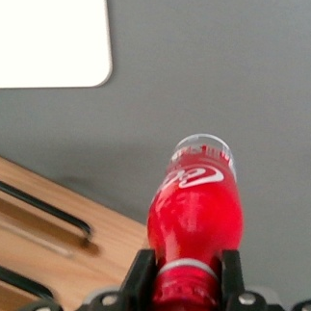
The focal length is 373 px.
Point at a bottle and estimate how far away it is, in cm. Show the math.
Pixel: (195, 210)
Edges: (150, 246), (237, 246)
Size in pixels = 237 - 150 = 87 px
True size ≈ 4.0 cm
Distance from the camera = focal length · true size / size in pixels = 373 · 4.0 / 87 = 17.1 cm
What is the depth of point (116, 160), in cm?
62.2
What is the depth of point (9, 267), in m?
0.419
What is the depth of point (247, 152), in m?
0.620
